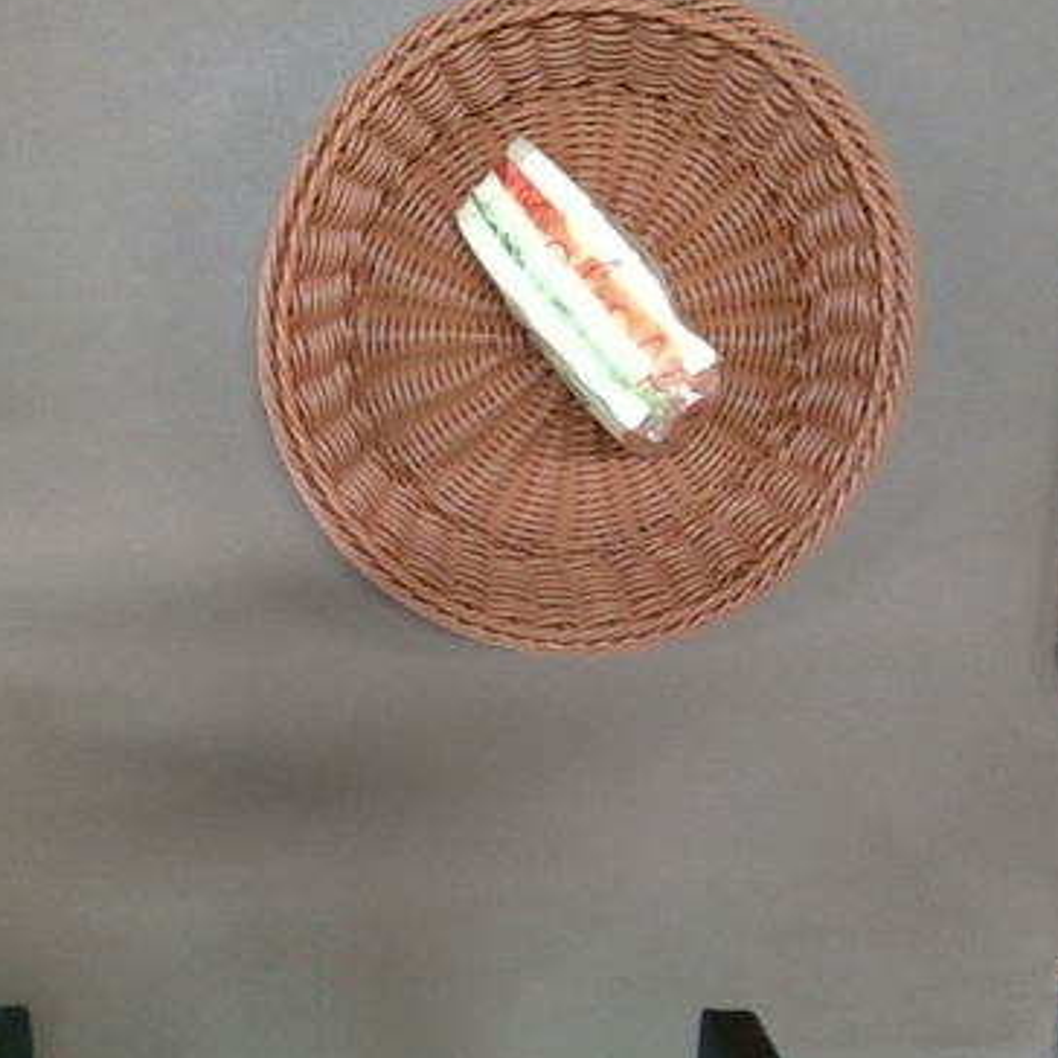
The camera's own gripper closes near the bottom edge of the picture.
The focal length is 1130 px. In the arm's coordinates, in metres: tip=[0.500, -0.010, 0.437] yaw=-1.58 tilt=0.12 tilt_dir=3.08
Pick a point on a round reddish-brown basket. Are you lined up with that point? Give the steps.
Round reddish-brown basket: at (393, 449)
Where the gripper would land: (433, 538)
Error right in the picture ≈ -0.019 m
Error up in the picture ≈ 0.043 m
Picture right, in the arm's axes = (cos(yaw), sin(yaw)) = (cos(-1.58), sin(-1.58)) = (-0.009, -1.000)
Picture up, in the arm's axes = (-sin(yaw), cos(yaw)) = (1.000, -0.009)
Move = error right × picture right + error up × picture up = -0.019 × (-0.009, -1.000) + 0.043 × (1.000, -0.009) = (0.043, 0.019) m
Goal = tip + move = (0.500, -0.010) + (0.043, 0.019) = (0.543, 0.009) m
Length of the move = √(0.043² + 0.019²) = 0.047 m
Lined up (within 0.02 m)? 0.047 ≥ 0.02, so no
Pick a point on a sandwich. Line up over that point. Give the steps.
Sandwich: at (585, 289)
Where the gripper would land: (433, 538)
Error right in the picture ≈ 0.066 m
Error up in the picture ≈ 0.115 m
Picture right, in the arm's axes = (cos(yaw), sin(yaw)) = (cos(-1.58), sin(-1.58)) = (-0.009, -1.000)
Picture up, in the arm's axes = (-sin(yaw), cos(yaw)) = (1.000, -0.009)
Move = error right × picture right + error up × picture up = 0.066 × (-0.009, -1.000) + 0.115 × (1.000, -0.009) = (0.114, -0.067) m
Goal = tip + move = (0.500, -0.010) + (0.114, -0.067) = (0.614, -0.077) m
Length of the move = √(0.114² + (-0.067)²) = 0.132 m
Lined up before the move (within 0.02 m)? 0.132 ≥ 0.02, so no
